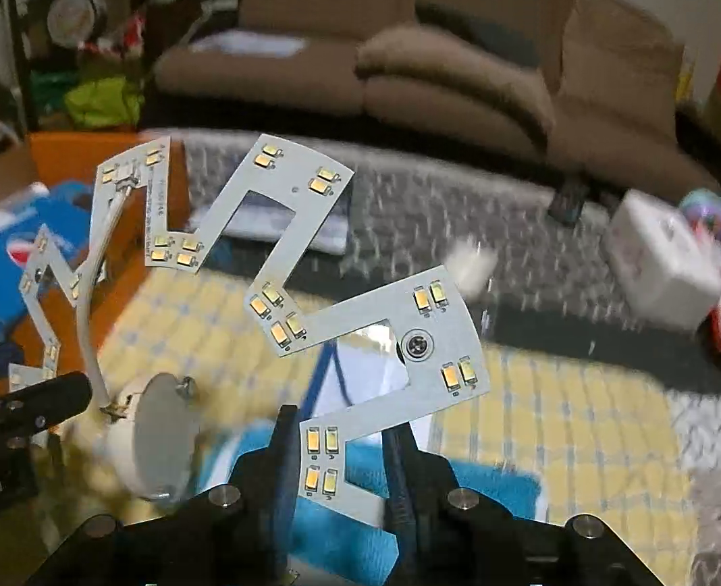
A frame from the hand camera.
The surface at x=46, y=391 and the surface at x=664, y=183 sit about 144.4 cm from each other.
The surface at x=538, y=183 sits 103.7 cm from the camera.
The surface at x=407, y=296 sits 12.0 cm from the camera.
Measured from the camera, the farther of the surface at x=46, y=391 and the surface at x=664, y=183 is the surface at x=664, y=183.
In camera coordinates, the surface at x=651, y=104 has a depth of 118.4 cm.
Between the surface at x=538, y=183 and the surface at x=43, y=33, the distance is 188.4 cm.
